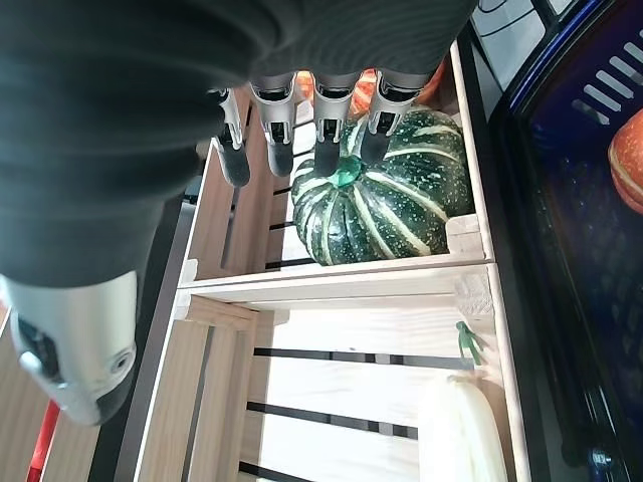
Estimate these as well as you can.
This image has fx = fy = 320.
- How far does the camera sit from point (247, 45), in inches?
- about 2.4 inches
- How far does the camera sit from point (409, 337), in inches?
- about 13.2 inches
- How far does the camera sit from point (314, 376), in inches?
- about 14.9 inches
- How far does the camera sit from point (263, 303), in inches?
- about 15.6 inches
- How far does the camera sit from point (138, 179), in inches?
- about 2.4 inches
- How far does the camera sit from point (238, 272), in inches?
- about 17.4 inches
